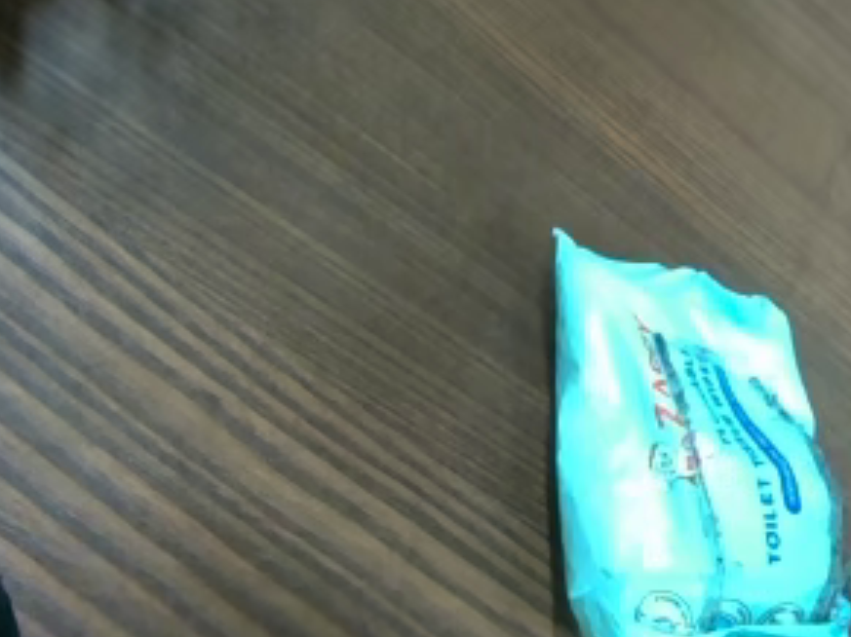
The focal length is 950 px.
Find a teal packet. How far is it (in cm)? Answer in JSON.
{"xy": [703, 506], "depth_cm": 20.7}
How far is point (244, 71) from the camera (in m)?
0.23
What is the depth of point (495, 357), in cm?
24.1
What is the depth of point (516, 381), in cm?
24.1
